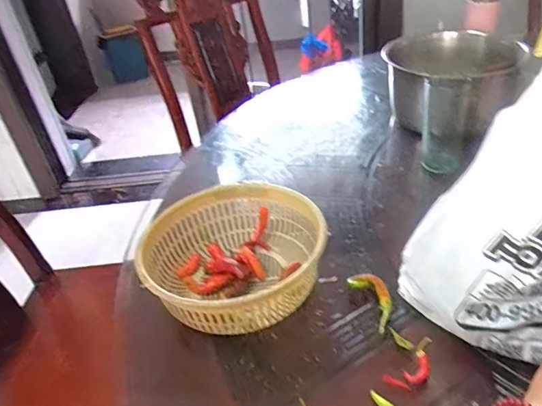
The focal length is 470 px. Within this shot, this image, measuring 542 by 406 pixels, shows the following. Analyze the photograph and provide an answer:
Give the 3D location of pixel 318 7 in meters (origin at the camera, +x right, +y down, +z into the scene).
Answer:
(0.236, -0.963, 2.281)

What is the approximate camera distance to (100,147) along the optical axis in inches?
107.46

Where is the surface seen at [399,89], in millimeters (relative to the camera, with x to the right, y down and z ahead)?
(233, -207, 830)

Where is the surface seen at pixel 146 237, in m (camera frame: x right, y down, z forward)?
(-0.141, 0.040, 0.544)

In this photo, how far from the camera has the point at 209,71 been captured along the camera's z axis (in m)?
1.60

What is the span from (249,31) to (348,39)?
2.812 ft

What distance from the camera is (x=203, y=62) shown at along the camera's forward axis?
1.55m

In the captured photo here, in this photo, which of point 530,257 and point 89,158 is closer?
point 530,257

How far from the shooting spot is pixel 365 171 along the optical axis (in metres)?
0.70

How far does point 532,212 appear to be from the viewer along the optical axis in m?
0.34

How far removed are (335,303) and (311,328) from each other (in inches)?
1.69

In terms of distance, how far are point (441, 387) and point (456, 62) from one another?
1.995 feet

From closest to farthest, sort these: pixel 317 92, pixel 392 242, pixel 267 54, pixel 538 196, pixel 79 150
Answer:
1. pixel 538 196
2. pixel 392 242
3. pixel 317 92
4. pixel 267 54
5. pixel 79 150

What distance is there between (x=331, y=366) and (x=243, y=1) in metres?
1.51

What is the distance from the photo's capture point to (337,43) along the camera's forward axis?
2.45 meters

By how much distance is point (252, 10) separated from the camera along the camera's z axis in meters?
1.70

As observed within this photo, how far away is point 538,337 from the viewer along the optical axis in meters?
0.38

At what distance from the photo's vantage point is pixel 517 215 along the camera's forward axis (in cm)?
35.2

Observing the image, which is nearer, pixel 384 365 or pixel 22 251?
pixel 384 365

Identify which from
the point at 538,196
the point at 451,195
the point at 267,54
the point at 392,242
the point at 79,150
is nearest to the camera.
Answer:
the point at 538,196

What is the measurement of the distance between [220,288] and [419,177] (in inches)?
14.02

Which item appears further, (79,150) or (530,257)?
(79,150)

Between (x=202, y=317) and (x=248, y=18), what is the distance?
1.52m
